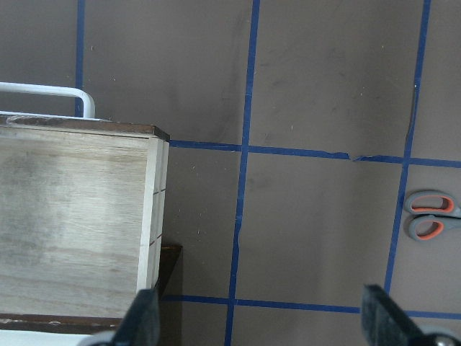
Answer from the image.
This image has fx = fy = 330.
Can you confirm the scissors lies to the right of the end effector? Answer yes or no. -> yes
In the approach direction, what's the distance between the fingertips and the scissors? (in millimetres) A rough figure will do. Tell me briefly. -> 334 mm from the fingertips.
